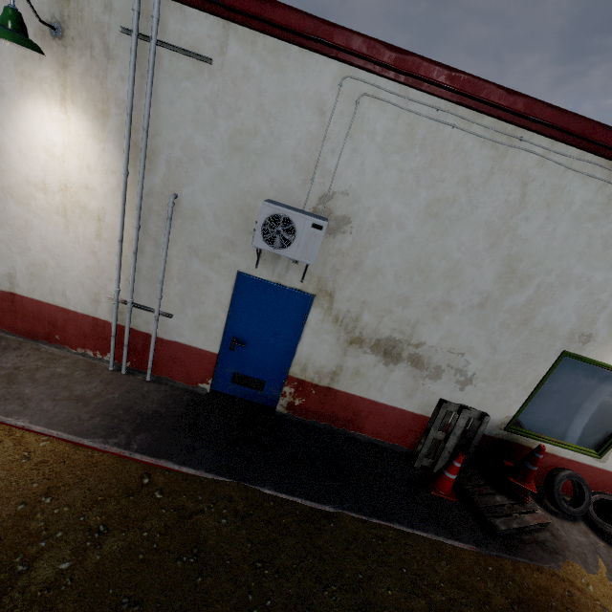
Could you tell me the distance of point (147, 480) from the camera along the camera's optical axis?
11.9 feet

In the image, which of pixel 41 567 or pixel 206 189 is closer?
pixel 41 567

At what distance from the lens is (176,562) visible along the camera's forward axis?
118 inches

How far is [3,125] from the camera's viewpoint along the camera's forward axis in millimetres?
3709

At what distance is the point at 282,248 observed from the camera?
372 centimetres

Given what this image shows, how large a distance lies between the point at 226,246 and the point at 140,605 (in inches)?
146

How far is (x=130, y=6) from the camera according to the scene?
319 cm

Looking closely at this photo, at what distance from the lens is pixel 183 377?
4.98 m

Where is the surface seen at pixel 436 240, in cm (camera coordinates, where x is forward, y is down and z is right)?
(390, -84, 167)

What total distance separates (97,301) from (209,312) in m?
1.70

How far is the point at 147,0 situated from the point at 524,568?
802cm

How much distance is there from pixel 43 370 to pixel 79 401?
2.80 ft

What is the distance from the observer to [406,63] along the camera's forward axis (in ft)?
10.4

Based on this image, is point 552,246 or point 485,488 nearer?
point 552,246

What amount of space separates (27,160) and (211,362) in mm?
3535

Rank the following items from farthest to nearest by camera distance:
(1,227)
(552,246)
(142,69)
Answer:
(1,227) > (552,246) > (142,69)

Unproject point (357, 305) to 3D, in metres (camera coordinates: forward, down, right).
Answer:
(4.31, -0.01, 0.72)

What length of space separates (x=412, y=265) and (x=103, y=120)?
4169 mm

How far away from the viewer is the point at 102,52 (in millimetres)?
3361

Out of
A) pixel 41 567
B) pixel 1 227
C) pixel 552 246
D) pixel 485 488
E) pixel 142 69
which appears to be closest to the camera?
pixel 41 567

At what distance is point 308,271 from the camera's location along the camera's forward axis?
4164 millimetres

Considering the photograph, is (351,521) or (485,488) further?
(485,488)

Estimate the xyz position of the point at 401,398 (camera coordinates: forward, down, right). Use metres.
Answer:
(4.87, 1.47, 1.51)
